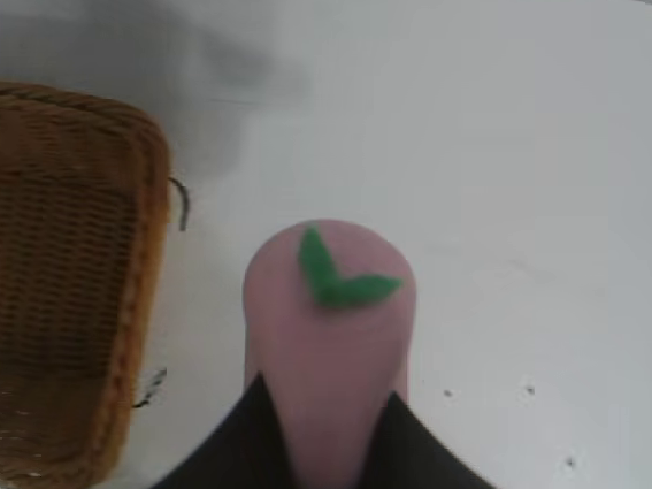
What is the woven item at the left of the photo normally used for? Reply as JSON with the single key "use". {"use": "holding or carrying things"}
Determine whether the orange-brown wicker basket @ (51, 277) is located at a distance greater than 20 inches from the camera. No
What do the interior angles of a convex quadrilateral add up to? They add up to 360 degrees.
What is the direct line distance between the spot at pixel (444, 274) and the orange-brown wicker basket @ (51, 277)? 8.6 inches
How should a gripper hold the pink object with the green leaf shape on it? Gently, by its sides
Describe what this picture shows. A rounded pink object with a green two-leaf shape is near the dark gripper fingers above a pale surface, with a brown woven container at the left.
